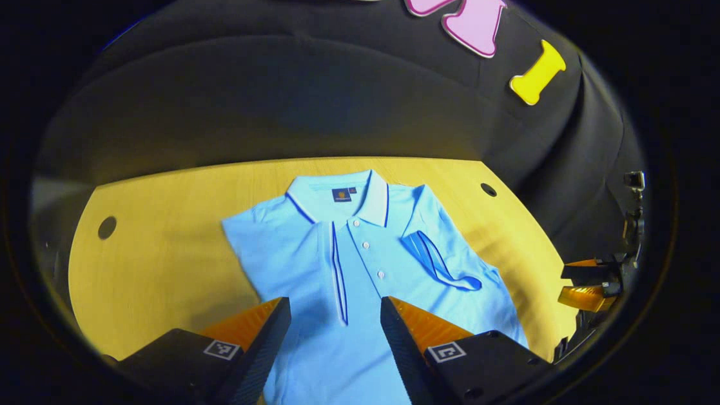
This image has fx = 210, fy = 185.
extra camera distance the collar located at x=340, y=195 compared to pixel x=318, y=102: 8 cm.
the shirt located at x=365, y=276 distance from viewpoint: 23 cm.
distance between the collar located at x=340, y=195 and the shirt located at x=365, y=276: 16 cm.
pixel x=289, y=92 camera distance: 22 cm.
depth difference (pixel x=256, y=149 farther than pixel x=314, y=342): 15 cm.
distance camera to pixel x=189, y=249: 19 cm.
